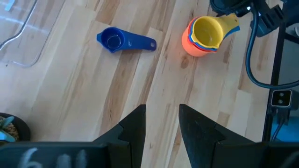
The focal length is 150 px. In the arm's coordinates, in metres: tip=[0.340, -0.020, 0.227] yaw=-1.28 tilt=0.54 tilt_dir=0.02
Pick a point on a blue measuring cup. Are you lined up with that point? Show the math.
Blue measuring cup: at (122, 41)
Spot straight below the gripper: (138, 111)
Gap right in the image ~ -0.039 m
Gap up in the image ~ 0.156 m
Image right, in the arm's axes = (cos(yaw), sin(yaw)) = (cos(-1.28), sin(-1.28)) = (0.287, -0.958)
Image up, in the arm's axes = (-sin(yaw), cos(yaw)) = (0.958, 0.287)
Move = gap right * image right + gap up * image up = -0.039 * (0.287, -0.958) + 0.156 * (0.958, 0.287) = (0.138, 0.082) m
Goal = tip + move = (0.340, -0.020) + (0.138, 0.082) = (0.478, 0.062) m
Distance to move = sqrt(0.138**2 + 0.082**2) = 0.161 m
Lined up (within 0.02 m)? 0.161 >= 0.02, so no
